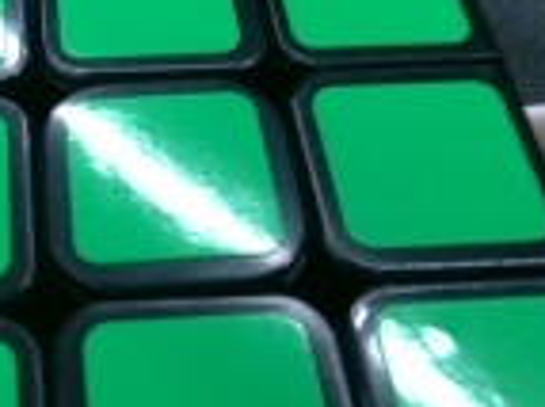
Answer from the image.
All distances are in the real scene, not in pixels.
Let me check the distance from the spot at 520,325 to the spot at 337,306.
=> 1.4cm
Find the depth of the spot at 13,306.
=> 6.5cm
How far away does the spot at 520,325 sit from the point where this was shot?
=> 7.3cm
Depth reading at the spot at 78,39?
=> 8.2cm
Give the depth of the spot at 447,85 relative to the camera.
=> 8.6cm
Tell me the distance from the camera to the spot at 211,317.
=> 6.8cm
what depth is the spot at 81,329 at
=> 6.4cm
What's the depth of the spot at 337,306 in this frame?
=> 7.4cm
